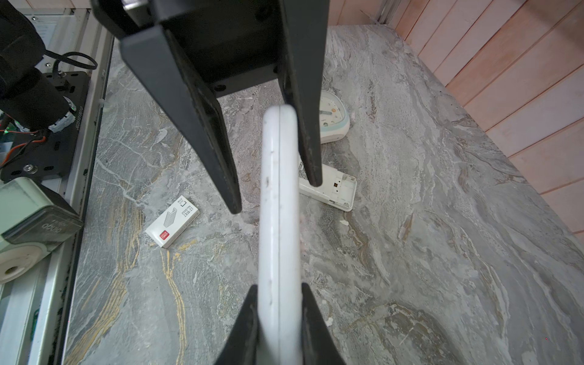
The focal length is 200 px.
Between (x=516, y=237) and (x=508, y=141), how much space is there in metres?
0.205

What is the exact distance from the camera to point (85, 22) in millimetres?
438

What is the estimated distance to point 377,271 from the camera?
0.877 feet

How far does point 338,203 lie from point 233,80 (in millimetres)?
225

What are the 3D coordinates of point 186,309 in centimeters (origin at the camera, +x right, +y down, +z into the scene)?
(-10.0, 13.5, 22.6)

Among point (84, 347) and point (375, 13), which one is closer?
point (84, 347)

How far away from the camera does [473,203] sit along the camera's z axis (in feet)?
1.099

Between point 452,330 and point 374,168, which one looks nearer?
point 452,330

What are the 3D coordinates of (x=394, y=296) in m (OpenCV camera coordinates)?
(0.146, 0.138, 0.256)

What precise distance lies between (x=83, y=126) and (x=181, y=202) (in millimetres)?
210

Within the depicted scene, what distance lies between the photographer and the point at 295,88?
89 mm

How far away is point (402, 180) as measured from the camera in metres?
0.339

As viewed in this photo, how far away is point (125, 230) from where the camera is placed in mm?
256

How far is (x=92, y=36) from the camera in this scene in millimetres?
415

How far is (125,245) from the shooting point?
0.248 meters

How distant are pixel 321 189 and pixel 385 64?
15.53 inches

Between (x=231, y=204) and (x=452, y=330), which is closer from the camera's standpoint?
(x=231, y=204)
